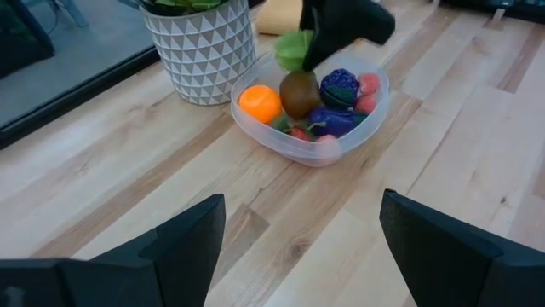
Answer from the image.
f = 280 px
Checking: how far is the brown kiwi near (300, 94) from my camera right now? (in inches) Somewhere near 12.4 in.
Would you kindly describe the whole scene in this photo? A clear plastic bowl of colourful toy fruit and vegetables sits on a light wooden surface, next to a plant in a white and grey pot with a triangle pattern. Another dark gripper reaches over the bowl near a green item. Two dark gripper jaws are in the foreground, with nothing between them.
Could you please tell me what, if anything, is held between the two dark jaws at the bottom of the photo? Nothing; they're empty.
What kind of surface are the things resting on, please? A light wood-plank surface
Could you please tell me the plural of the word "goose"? Geese
